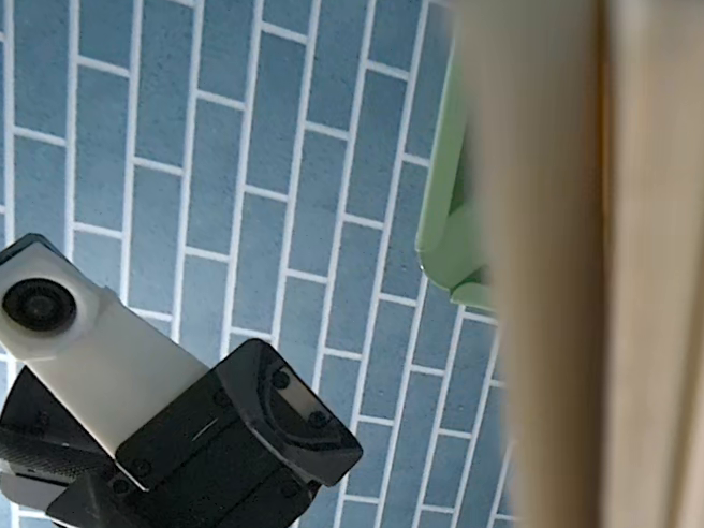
Relative to the camera, the spot at pixel (409, 178) sits at a depth of 71.6 cm.
As far as I can tell, the spot at pixel (189, 281) is 76.2 cm from the camera.
The scene depth at the spot at pixel (162, 266) is 76.1 cm.
The distance from the camera to the spot at pixel (304, 433) is 31.9 cm.
Relative to the camera, the spot at pixel (10, 66) sits at a depth of 72.7 cm.
The camera sees the spot at pixel (424, 527) at a depth of 81.6 cm.
The spot at pixel (260, 481) and the spot at pixel (189, 281) sit about 45.5 cm from each other.
